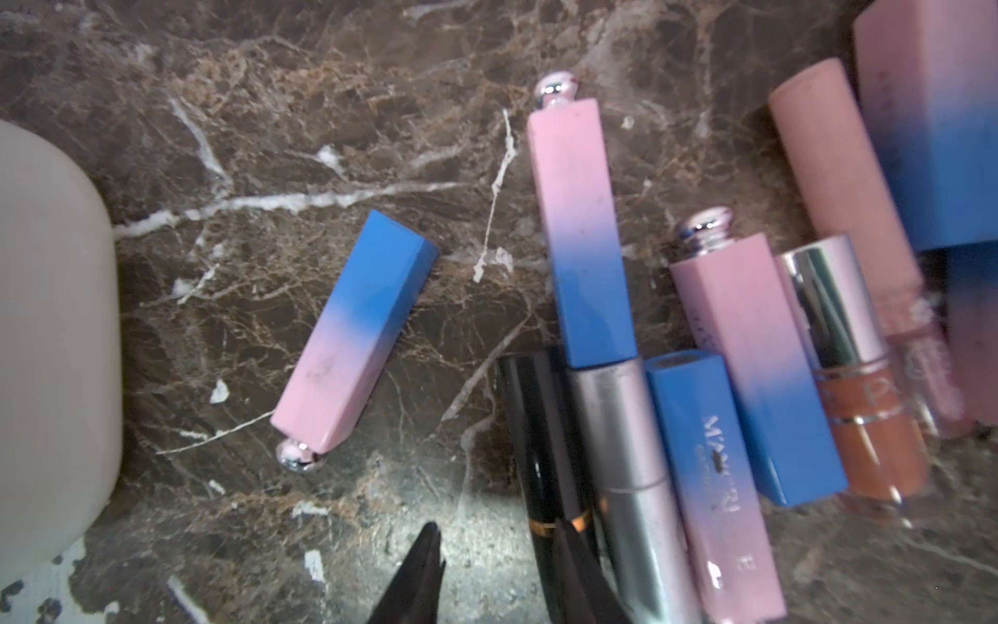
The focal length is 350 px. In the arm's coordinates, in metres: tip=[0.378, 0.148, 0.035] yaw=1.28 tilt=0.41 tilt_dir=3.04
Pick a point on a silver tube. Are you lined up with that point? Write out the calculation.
Silver tube: at (642, 527)
Where the gripper would land: (503, 465)
Offset right in the picture ≈ 0.040 m
Offset up in the picture ≈ -0.005 m
Picture right, in the arm's axes = (cos(yaw), sin(yaw)) = (cos(1.28), sin(1.28)) = (0.287, 0.958)
Picture up, in the arm's axes = (-sin(yaw), cos(yaw)) = (-0.958, 0.287)
Move = offset right × picture right + offset up × picture up = 0.040 × (0.287, 0.958) + (-0.005) × (-0.958, 0.287) = (0.016, 0.037) m
Goal = tip + move = (0.378, 0.148) + (0.016, 0.037) = (0.394, 0.185) m
Length of the move = √(0.016² + 0.037²) = 0.040 m
Lined up (within 0.02 m)? 0.040 ≥ 0.02, so no
